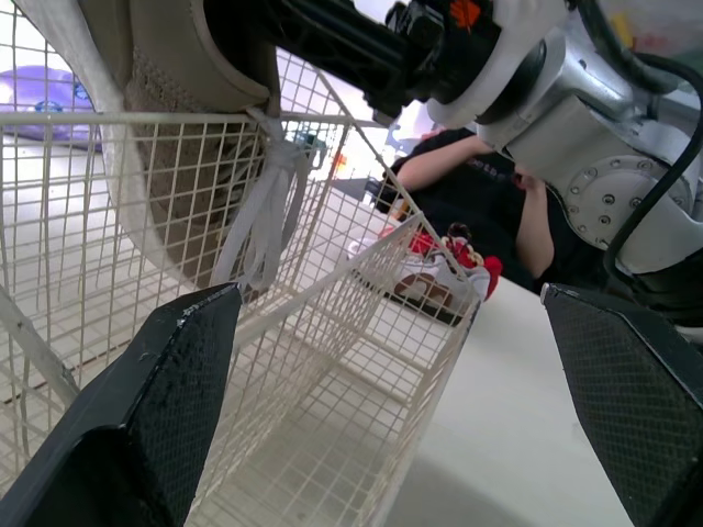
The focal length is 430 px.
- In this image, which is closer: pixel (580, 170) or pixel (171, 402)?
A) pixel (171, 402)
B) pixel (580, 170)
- A
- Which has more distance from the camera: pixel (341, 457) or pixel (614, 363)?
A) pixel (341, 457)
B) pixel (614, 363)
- A
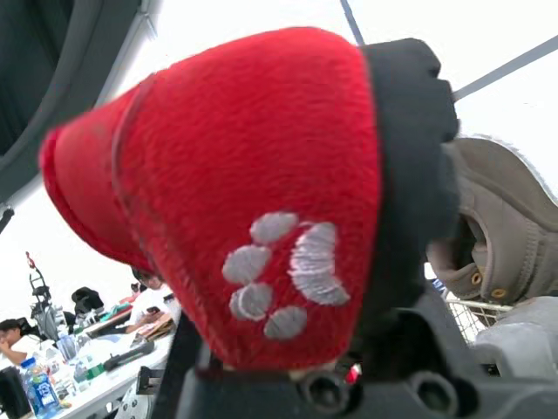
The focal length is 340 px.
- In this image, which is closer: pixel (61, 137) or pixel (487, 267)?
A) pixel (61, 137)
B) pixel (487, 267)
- A
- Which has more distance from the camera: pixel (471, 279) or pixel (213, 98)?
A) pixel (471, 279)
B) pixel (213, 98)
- A
